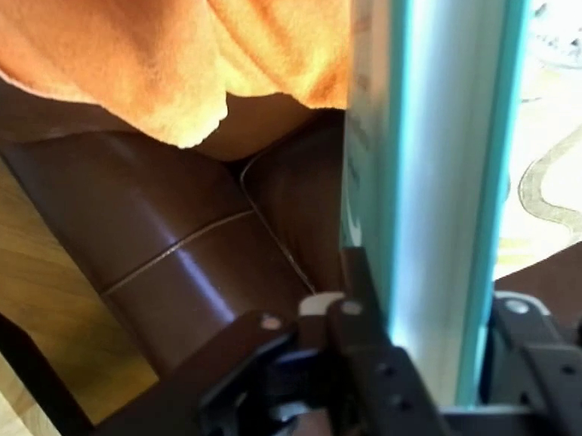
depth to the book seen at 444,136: 4.1 inches
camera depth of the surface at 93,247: 20.2 inches
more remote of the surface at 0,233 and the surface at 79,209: the surface at 0,233
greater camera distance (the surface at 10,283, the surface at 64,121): the surface at 10,283
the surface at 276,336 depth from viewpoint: 4.5 inches
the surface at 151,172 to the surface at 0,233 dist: 29.1 inches
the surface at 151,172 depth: 21.8 inches
